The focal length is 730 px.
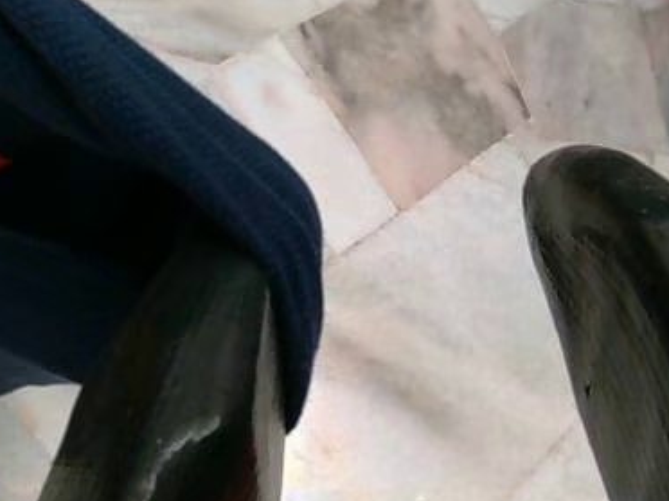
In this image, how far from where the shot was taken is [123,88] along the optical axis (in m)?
0.067

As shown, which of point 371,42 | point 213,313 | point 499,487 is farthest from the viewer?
point 371,42

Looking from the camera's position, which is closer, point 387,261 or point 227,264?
point 227,264

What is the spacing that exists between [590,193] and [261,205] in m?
0.037

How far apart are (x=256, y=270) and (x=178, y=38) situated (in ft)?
3.028

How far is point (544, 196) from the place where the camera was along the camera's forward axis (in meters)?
0.090

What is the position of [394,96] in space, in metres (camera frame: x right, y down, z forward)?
(0.082, -0.211, 0.989)

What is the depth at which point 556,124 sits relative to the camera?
104.8 centimetres

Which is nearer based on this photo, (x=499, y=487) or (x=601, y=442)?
(x=601, y=442)

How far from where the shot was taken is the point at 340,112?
949 millimetres

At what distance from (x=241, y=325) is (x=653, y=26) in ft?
4.371

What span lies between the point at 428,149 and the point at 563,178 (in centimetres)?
88.9

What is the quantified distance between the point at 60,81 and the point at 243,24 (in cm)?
95.6

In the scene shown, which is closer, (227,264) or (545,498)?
(227,264)

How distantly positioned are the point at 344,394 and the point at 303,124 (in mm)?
346

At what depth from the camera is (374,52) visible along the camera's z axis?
1.015 meters

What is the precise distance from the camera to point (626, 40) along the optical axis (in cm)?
118.4

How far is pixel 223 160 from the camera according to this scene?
73 mm

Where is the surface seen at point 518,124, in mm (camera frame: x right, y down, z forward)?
(258, -177, 1028)

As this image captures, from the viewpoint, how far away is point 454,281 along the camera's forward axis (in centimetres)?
88.4

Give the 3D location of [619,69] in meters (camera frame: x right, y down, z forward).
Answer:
(0.444, -0.284, 1.143)

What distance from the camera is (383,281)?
0.858m

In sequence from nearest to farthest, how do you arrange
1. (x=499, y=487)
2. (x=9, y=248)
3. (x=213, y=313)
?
(x=213, y=313), (x=9, y=248), (x=499, y=487)
